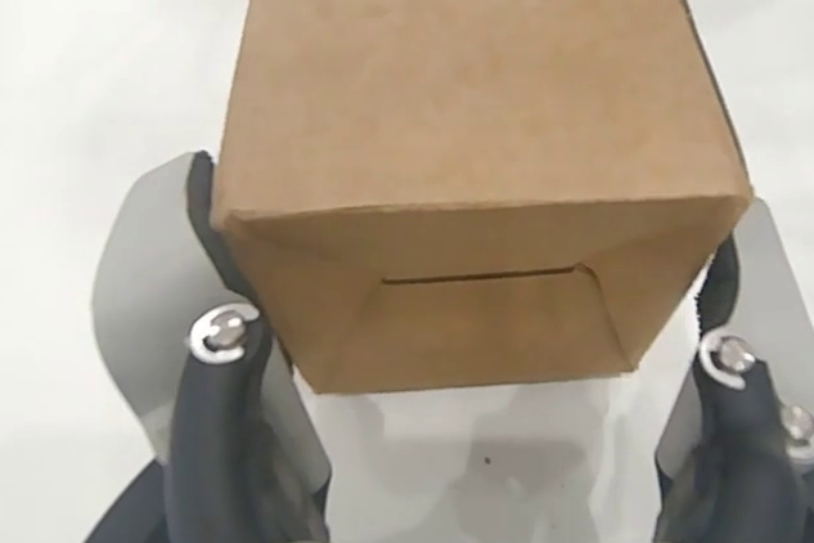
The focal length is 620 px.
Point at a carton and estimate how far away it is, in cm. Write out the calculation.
Position in the image: (477, 75)
Endpoints: (219, 152), (739, 147)
Size in the image = √((739 − 219)² + (152 − 147)²) = 520 px
Physical size ≈ 8.0 cm
Depth = focal length × physical size / size in the image = 620 × 8.0 / 520 = 9.5 cm
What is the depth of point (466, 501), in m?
0.143
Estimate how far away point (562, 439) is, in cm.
15.1
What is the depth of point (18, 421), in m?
0.146
